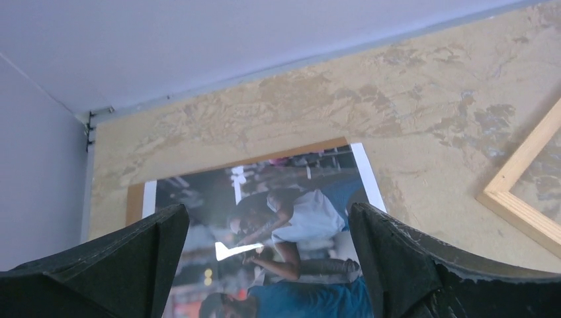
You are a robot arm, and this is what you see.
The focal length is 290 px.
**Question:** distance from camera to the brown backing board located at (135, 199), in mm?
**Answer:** 373 millimetres

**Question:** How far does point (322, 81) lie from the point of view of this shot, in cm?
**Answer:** 45.0 centimetres

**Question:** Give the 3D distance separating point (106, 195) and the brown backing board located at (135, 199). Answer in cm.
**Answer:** 4.5 centimetres

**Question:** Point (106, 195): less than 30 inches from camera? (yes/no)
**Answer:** yes

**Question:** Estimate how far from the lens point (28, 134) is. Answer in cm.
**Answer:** 36.4 centimetres

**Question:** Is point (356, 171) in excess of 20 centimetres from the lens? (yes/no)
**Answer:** yes

